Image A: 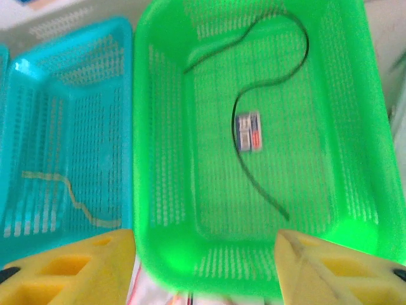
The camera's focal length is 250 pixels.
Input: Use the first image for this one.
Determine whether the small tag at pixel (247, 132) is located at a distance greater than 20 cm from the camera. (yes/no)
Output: Yes.
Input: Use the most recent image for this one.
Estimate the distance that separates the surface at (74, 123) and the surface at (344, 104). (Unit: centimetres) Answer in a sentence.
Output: I get 46.0 cm.
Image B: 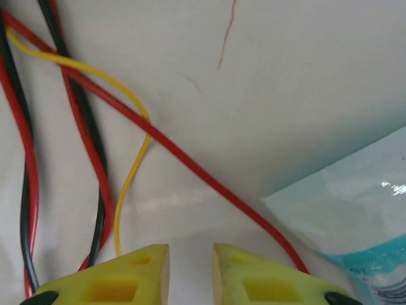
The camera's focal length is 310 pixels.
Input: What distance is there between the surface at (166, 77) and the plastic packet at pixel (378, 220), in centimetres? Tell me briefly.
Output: Approximately 7.9 cm.
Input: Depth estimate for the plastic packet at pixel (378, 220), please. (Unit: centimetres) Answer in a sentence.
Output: That's 9.6 cm.
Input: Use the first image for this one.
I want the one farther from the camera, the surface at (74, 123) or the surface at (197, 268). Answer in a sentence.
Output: The surface at (74, 123) is the farther one.
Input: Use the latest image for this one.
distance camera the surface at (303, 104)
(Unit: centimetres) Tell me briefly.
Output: About 10.1 cm from the camera.
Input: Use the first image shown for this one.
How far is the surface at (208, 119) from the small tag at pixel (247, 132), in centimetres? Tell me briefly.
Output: Just about 6.5 cm.
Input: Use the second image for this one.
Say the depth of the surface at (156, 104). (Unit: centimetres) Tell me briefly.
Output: Around 10.5 cm.
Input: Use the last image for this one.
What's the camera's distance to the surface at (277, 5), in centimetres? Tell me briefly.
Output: About 9.1 cm from the camera.
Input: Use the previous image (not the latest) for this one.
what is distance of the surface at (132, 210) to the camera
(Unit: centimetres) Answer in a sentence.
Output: I'd say 29.0 cm.
